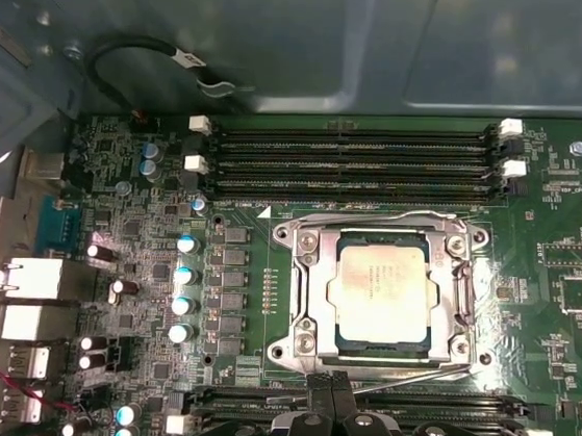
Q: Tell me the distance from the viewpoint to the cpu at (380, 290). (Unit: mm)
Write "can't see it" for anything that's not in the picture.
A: 183
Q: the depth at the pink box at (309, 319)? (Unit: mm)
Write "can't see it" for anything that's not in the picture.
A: can't see it
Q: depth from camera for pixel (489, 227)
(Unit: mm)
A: 195
